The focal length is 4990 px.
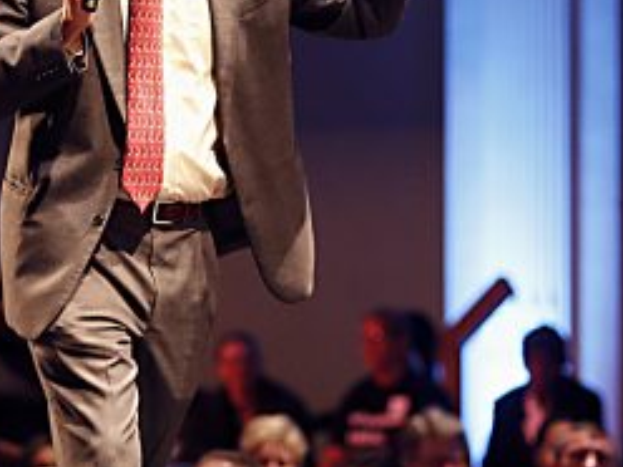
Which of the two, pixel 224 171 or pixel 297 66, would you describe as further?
pixel 297 66

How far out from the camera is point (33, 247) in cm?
692

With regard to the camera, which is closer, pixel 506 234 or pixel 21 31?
pixel 21 31

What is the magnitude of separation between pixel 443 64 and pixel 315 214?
33.9 inches

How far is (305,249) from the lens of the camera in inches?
284

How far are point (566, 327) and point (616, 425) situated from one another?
1.60 ft

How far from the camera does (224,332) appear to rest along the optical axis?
20.5 m

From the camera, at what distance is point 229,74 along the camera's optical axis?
7.09 metres

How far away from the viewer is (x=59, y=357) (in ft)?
22.6

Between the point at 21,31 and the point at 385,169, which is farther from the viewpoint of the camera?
the point at 385,169

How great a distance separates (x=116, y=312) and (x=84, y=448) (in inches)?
8.5

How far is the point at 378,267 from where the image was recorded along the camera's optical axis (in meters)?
20.2

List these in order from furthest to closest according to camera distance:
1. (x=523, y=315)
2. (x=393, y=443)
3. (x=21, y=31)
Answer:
(x=523, y=315) → (x=393, y=443) → (x=21, y=31)

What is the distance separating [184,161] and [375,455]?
4140 mm

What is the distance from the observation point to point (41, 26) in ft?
21.9

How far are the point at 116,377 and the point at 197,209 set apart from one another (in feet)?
1.20

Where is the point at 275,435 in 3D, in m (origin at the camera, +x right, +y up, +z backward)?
(-0.10, -0.55, -13.55)

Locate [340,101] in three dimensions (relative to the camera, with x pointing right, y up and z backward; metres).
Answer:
(0.12, 0.54, -20.58)

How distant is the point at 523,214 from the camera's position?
18586 millimetres

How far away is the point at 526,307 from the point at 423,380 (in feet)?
8.52

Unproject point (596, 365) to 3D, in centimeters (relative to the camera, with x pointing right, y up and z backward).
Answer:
(106, -49, -1853)

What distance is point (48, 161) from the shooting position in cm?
699

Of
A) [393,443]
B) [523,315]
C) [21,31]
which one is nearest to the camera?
[21,31]
